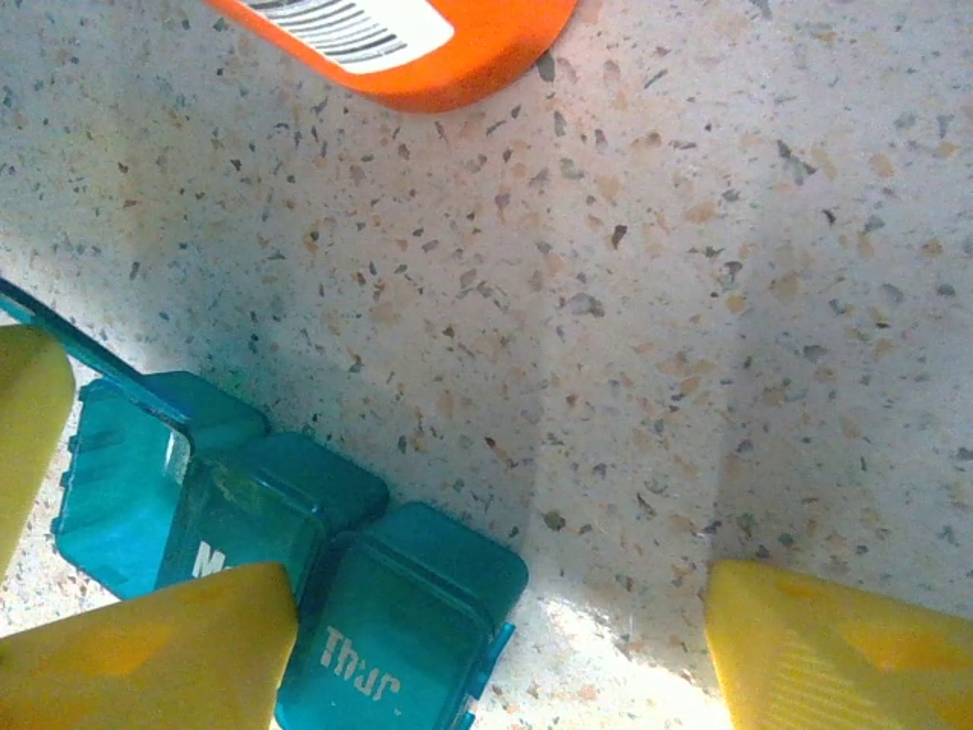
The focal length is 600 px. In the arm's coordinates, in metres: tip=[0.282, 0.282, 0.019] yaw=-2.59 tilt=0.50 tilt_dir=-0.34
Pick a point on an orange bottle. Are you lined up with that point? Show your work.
Orange bottle: pixel (411, 53)
Spot straight below the gripper: (497, 592)
Gap right in the picture ≈ -0.006 m
Gap up in the picture ≈ 0.078 m
Picture right, in the arm's axes = (cos(yaw), sin(yaw)) = (cos(-2.59), sin(-2.59)) = (-0.852, -0.524)
Picture up, in the arm's axes = (-sin(yaw), cos(yaw)) = (0.524, -0.852)
Move = gap right × picture right + gap up × picture up = -0.006 × (-0.852, -0.524) + 0.078 × (0.524, -0.852) = (0.046, -0.063) m
Target = tip + move = (0.282, 0.282) + (0.046, -0.063) = (0.328, 0.219) m
Length of the move = √(0.046² + (-0.063)²) = 0.078 m
Lined up (within 0.02 m)? 0.078 ≥ 0.02, so no
